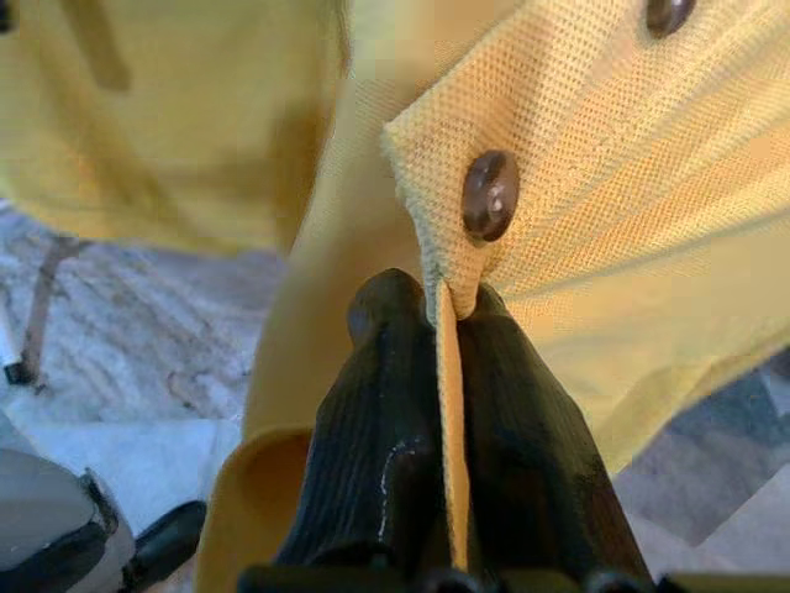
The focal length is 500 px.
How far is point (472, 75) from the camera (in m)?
0.065
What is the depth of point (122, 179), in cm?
23.6
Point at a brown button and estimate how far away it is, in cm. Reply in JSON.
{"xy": [490, 197], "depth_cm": 6.4}
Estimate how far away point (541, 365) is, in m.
0.066
